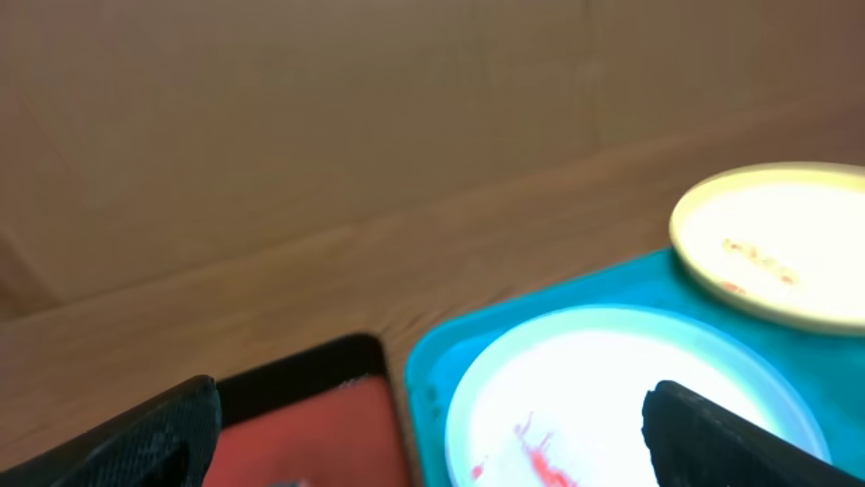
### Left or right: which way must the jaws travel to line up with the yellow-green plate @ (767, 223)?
Right

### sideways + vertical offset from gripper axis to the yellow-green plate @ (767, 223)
Right 0.280 m / down 0.073 m

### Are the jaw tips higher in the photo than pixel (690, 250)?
No

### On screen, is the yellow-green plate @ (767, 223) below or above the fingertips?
Above

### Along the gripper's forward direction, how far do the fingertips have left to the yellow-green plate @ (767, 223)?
0.266 m

